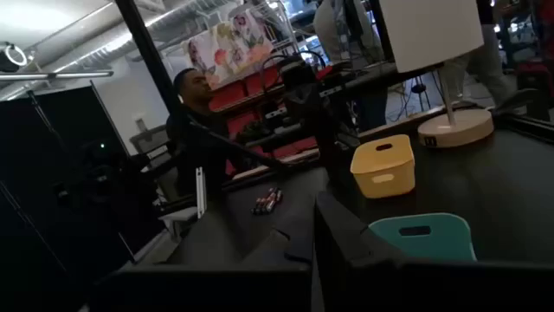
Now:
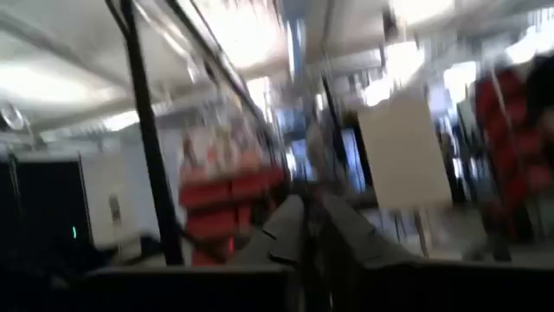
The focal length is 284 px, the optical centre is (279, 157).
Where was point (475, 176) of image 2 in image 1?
[515, 41]
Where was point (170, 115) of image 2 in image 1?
[168, 24]
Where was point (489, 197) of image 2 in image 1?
[528, 59]
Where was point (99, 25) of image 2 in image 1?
out of view
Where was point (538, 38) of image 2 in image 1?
out of view
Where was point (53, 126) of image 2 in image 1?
[57, 57]
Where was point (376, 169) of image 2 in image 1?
[394, 27]
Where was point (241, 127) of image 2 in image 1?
[245, 22]
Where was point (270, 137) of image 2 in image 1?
[277, 25]
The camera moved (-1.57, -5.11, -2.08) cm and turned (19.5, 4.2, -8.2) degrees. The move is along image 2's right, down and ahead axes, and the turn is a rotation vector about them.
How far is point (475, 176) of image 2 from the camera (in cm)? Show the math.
Same point in image 1: (515, 41)
Lens distortion: small
With the camera's turn undone = (515, 41) rotated by (-19.5, -4.2, 8.2) degrees = (476, 175)
Disparity in x = 476 - 475 = 1 px, too small to triangulate
Depth by eye ≈ 306.6 cm
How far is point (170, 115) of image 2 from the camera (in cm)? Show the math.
Same point in image 1: (168, 24)
Lens distortion: small
With the camera's turn undone = (168, 24) rotated by (-19.5, -4.2, 8.2) degrees = (168, 113)
Disparity in x = 168 - 170 = -2 px, too small to triangulate
Depth by eye ≈ 388.4 cm
